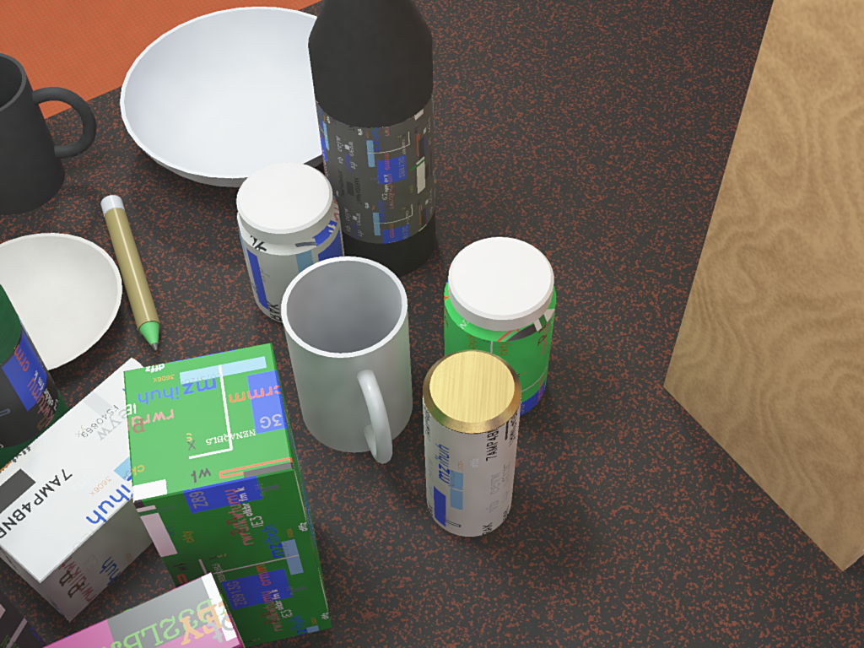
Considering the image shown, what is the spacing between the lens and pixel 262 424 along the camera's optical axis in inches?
19.93

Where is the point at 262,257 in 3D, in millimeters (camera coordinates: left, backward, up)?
(110, -719, 43)

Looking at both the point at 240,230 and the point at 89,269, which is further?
the point at 89,269

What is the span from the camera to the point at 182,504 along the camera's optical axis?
0.496m

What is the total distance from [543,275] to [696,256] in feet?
0.666

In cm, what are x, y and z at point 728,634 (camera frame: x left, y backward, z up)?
(-17.3, -64.5, -18.1)

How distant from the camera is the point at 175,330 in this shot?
0.779 metres

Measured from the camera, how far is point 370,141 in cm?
69.1

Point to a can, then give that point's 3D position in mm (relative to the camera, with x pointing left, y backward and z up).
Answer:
(470,440), at (-20, -583, -62)

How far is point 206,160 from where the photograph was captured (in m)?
0.869

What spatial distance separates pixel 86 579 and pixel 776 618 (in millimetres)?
404

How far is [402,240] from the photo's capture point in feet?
2.535

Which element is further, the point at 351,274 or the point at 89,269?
the point at 89,269

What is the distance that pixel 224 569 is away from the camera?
1.826ft

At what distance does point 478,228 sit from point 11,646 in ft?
1.439

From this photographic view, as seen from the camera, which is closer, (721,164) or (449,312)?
(449,312)

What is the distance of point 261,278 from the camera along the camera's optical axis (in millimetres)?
740

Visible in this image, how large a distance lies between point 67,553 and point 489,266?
0.291 metres
